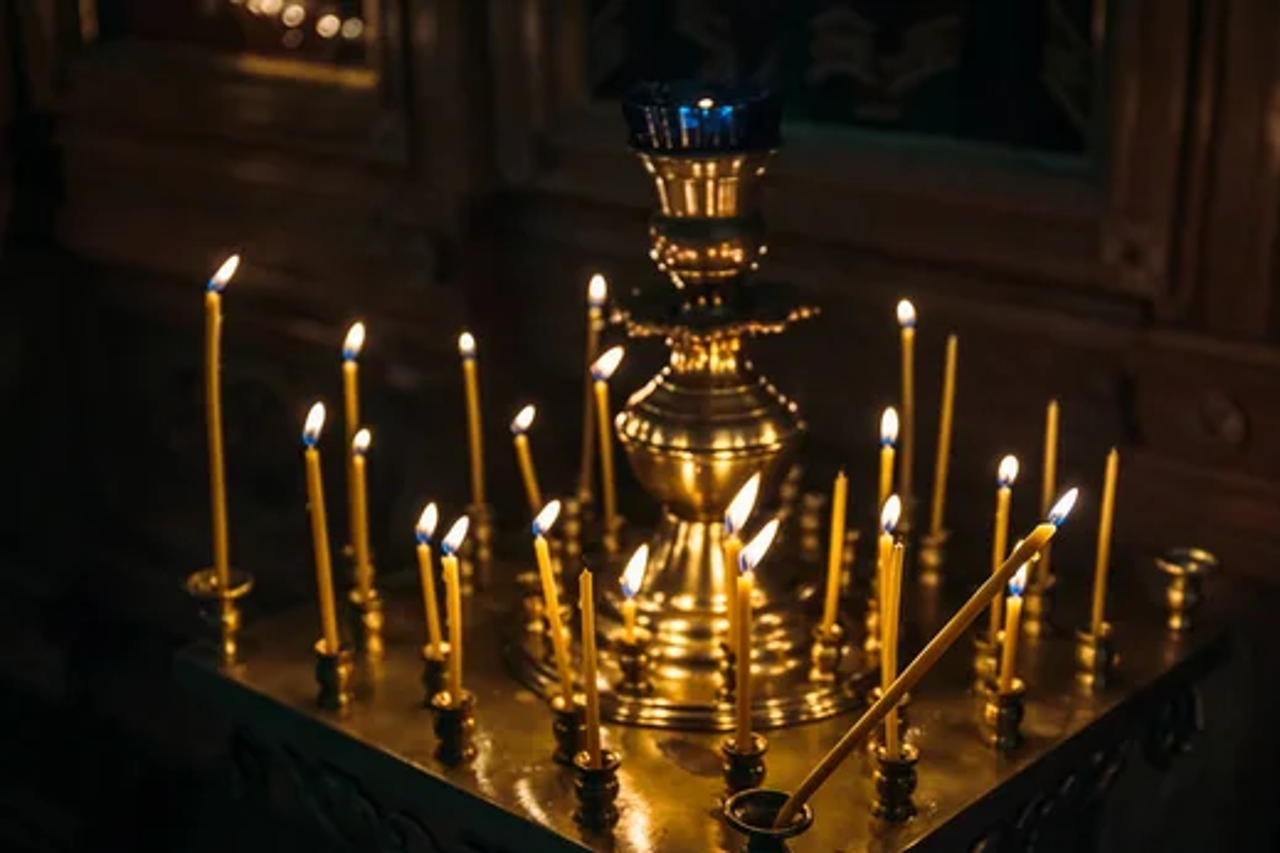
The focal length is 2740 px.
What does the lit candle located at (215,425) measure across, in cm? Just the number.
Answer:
0.8
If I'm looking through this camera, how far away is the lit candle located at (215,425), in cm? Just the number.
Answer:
143.5
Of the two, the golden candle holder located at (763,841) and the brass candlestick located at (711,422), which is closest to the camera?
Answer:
golden candle holder
